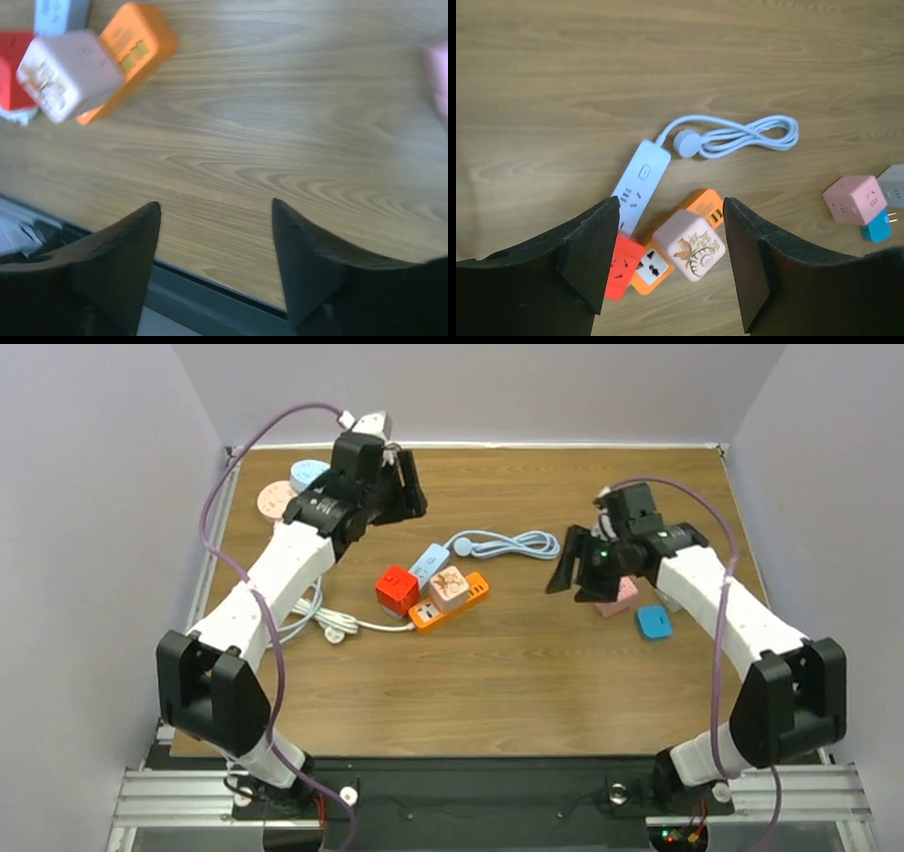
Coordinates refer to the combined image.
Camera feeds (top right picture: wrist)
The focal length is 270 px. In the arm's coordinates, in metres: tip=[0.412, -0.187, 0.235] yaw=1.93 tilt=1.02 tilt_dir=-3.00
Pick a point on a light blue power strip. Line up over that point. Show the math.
Light blue power strip: at (639, 179)
Going straight down, the gripper lands at: (623, 199)
Gap right in the image ≈ 0.020 m
Gap up in the image ≈ 0.024 m
Image right, in the arm's axes = (cos(yaw), sin(yaw)) = (cos(1.93), sin(1.93)) = (-0.352, 0.936)
Image up, in the arm's axes = (-sin(yaw), cos(yaw)) = (-0.936, -0.352)
Move = gap right × image right + gap up × image up = 0.020 × (-0.352, 0.936) + 0.024 × (-0.936, -0.352) = (-0.030, 0.010) m
New position = tip + move = (0.412, -0.187) + (-0.030, 0.010) = (0.382, -0.177) m
Length of the move = √((-0.030)² + 0.010²) = 0.032 m
Lined up before moving (within 0.02 m)? 0.032 ≥ 0.02, so no
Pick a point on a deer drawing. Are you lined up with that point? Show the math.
Deer drawing: at (689, 244)
Going straight down, the gripper lands at: (623, 199)
Gap right in the image ≈ 0.062 m
Gap up in the image ≈ -0.049 m
Image right, in the arm's axes = (cos(yaw), sin(yaw)) = (cos(1.93), sin(1.93)) = (-0.352, 0.936)
Image up, in the arm's axes = (-sin(yaw), cos(yaw)) = (-0.936, -0.352)
Move = gap right × image right + gap up × image up = 0.062 × (-0.352, 0.936) + (-0.049) × (-0.936, -0.352) = (0.024, 0.075) m
New position = tip + move = (0.412, -0.187) + (0.024, 0.075) = (0.436, -0.112) m
Length of the move = √(0.024² + 0.075²) = 0.079 m
Lined up (within 0.02 m)? 0.079 ≥ 0.02, so no
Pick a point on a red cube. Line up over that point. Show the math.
Red cube: at (623, 266)
Going straight down, the gripper lands at: (623, 199)
Gap right in the image ≈ -0.007 m
Gap up in the image ≈ -0.067 m
Image right, in the arm's axes = (cos(yaw), sin(yaw)) = (cos(1.93), sin(1.93)) = (-0.352, 0.936)
Image up, in the arm's axes = (-sin(yaw), cos(yaw)) = (-0.936, -0.352)
Move = gap right × image right + gap up × image up = -0.007 × (-0.352, 0.936) + (-0.067) × (-0.936, -0.352) = (0.065, 0.017) m
New position = tip + move = (0.412, -0.187) + (0.065, 0.017) = (0.477, -0.170) m
Length of the move = √(0.065² + 0.017²) = 0.067 m
Lined up before moving (within 0.02 m)? 0.067 ≥ 0.02, so no
